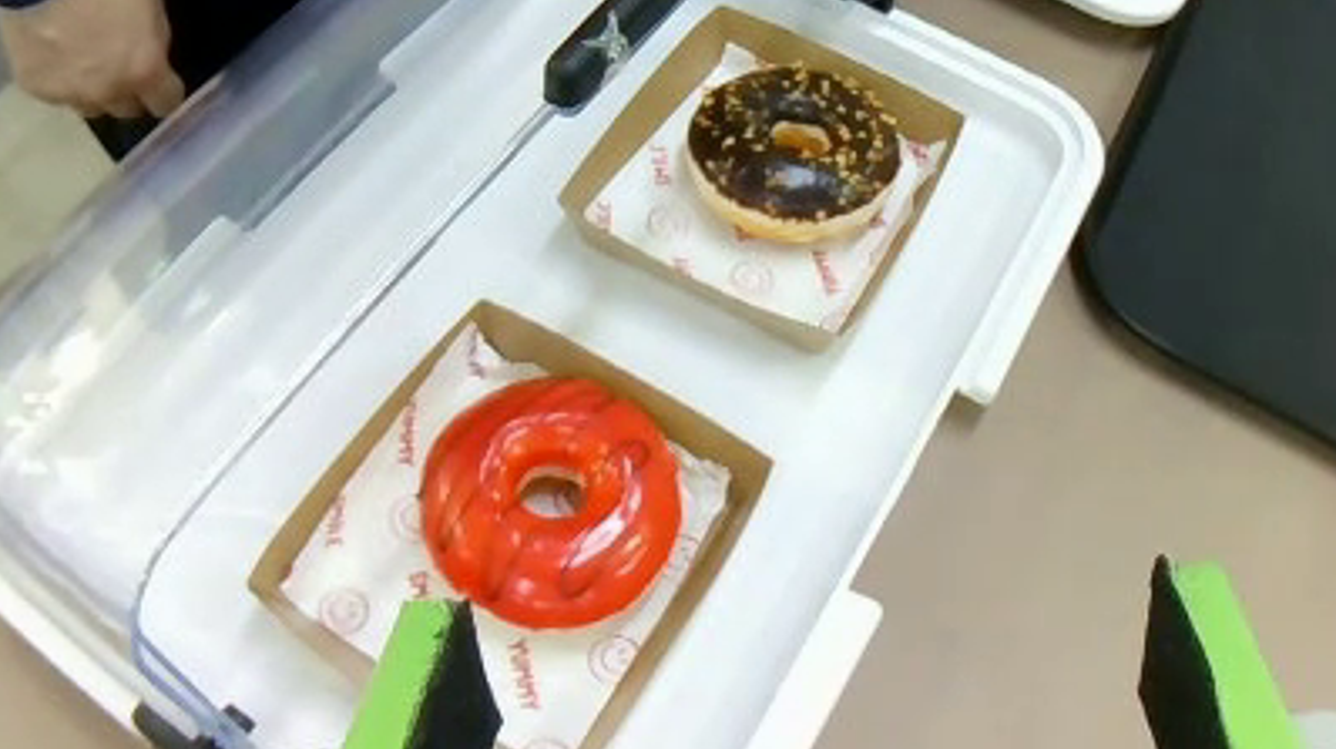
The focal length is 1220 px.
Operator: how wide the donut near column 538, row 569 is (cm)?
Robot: 8.9
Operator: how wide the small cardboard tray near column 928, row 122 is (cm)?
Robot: 13.5
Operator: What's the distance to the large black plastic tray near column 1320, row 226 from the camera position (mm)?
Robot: 572
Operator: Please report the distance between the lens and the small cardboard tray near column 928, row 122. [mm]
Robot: 557
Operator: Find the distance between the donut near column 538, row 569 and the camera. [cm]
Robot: 38.6
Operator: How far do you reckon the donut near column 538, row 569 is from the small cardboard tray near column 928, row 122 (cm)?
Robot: 28.3
